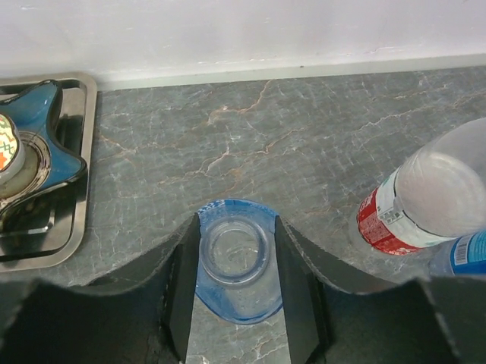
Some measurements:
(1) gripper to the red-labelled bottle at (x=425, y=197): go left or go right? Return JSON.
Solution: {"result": "right"}
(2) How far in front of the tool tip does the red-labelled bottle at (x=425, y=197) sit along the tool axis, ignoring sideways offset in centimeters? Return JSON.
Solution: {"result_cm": 3.1}
